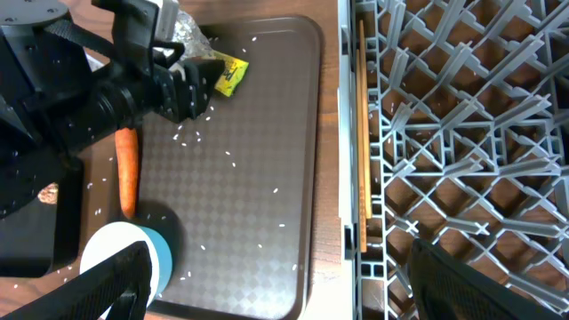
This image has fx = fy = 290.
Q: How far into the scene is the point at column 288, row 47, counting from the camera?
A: It's about 39.6 cm away.
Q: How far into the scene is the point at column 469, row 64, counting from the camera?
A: It's about 32.6 cm away.
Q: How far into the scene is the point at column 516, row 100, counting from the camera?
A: It's about 31.1 cm away.
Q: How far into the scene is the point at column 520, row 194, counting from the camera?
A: It's about 29.9 cm away.
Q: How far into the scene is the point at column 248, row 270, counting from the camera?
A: It's about 36.3 cm away.
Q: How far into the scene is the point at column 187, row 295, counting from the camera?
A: It's about 37.7 cm away.
